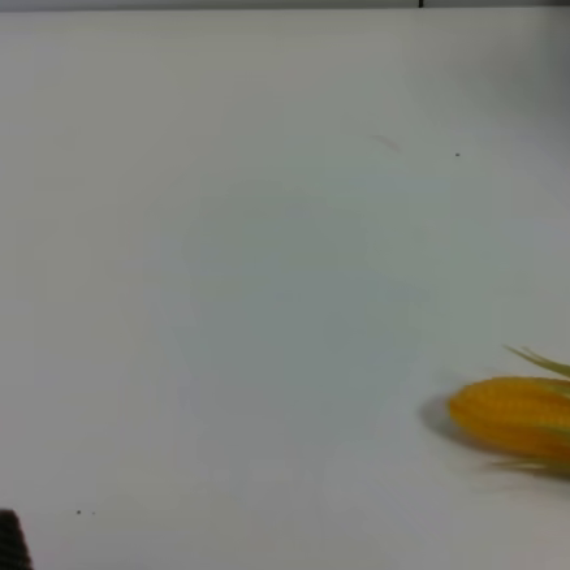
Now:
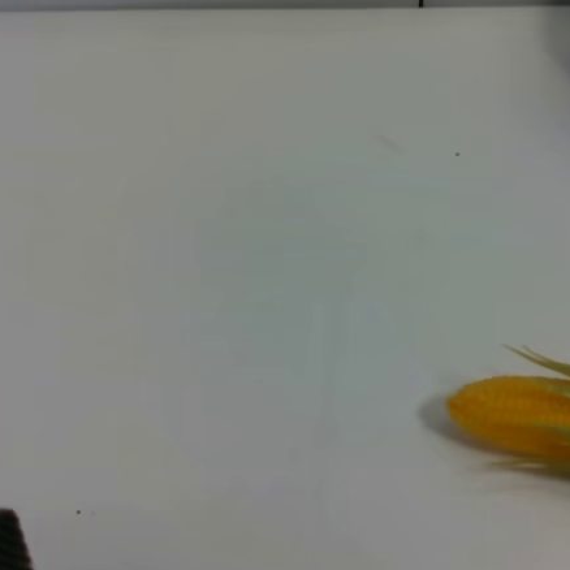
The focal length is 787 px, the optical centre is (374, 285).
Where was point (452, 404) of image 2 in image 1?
[453, 404]
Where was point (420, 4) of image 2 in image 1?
[421, 4]
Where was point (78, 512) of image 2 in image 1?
[80, 511]
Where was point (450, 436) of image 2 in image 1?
[451, 437]
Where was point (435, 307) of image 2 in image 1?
[436, 308]
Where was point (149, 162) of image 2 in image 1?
[150, 162]
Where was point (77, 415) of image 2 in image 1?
[79, 415]
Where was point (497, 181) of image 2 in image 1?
[498, 182]
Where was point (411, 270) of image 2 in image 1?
[412, 270]
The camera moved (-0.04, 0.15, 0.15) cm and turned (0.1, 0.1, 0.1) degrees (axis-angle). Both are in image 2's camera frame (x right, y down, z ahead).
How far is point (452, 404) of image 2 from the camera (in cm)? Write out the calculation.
Same point in image 1: (453, 404)
Lens distortion: small
Without the rotation = (453, 404) rotated by (-0.1, -0.1, -0.1) degrees = (452, 405)
Disparity in y = 405 - 404 = 1 px, too small to triangulate
Estimated depth: about 41.5 cm
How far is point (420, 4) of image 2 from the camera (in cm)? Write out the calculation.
Same point in image 1: (421, 4)
Lens distortion: small
Without the rotation = (421, 4) rotated by (-0.1, -0.1, -0.1) degrees = (419, 5)
Disparity in x = 419 - 420 = -1 px, too small to triangulate
Estimated depth: about 69.0 cm
